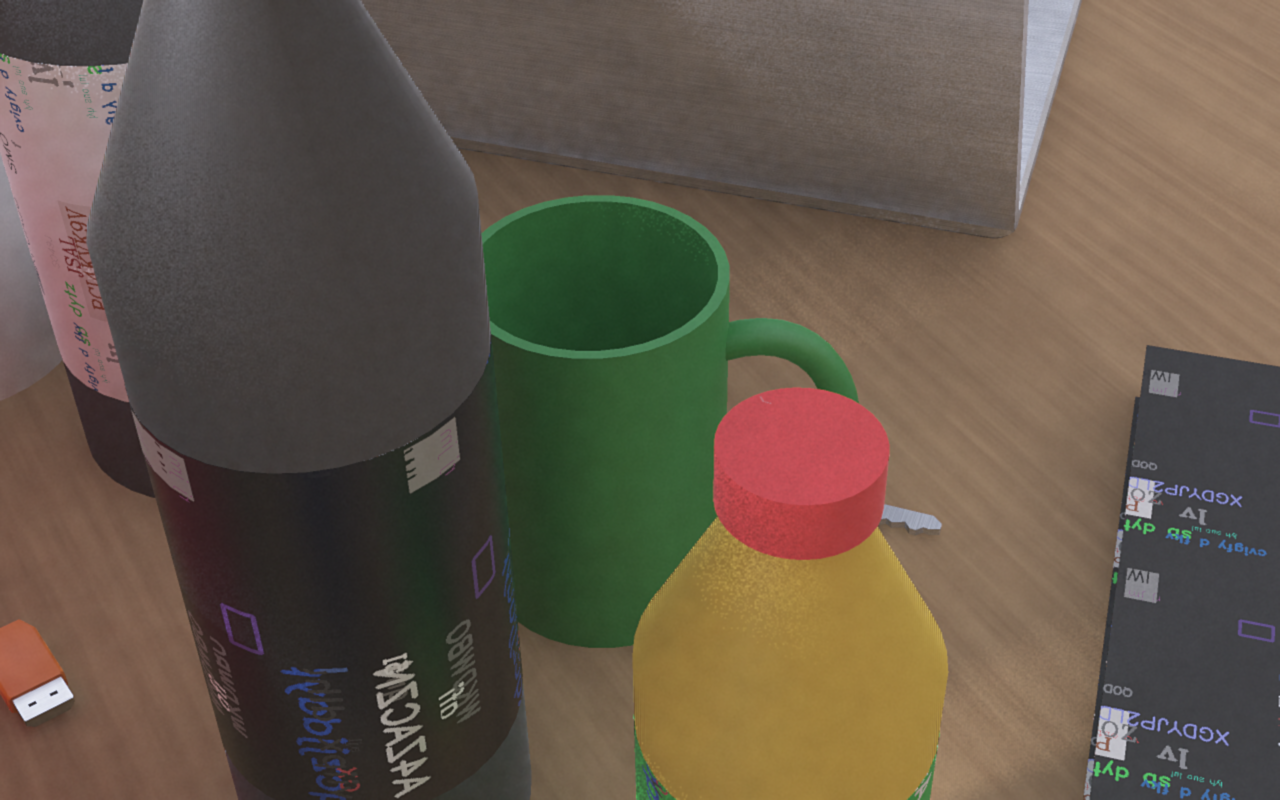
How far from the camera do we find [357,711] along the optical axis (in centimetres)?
38.8

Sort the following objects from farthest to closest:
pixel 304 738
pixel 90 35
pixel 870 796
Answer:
1. pixel 90 35
2. pixel 304 738
3. pixel 870 796

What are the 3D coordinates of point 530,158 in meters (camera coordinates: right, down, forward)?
(-0.043, -0.095, 0.692)

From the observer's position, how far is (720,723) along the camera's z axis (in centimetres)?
31.6

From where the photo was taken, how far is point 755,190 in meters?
0.67

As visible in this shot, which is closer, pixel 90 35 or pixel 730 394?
pixel 90 35

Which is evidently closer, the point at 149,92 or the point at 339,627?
the point at 149,92

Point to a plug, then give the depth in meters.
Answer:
(31, 676), 0.490 meters

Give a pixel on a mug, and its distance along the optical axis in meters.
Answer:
[615,412], 0.445 meters

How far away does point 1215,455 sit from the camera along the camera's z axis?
52.6 cm

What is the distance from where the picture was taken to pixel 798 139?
61.6 cm

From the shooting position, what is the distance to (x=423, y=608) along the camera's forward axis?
37.6 centimetres

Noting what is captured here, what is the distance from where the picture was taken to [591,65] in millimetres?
602

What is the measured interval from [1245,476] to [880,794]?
9.53 inches

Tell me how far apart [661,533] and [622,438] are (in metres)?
0.04

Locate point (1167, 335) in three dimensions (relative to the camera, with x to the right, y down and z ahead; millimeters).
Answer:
(181, -22, 606)

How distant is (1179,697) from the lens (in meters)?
0.46

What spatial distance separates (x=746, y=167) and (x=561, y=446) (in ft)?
0.75

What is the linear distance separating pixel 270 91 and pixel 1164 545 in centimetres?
30.2
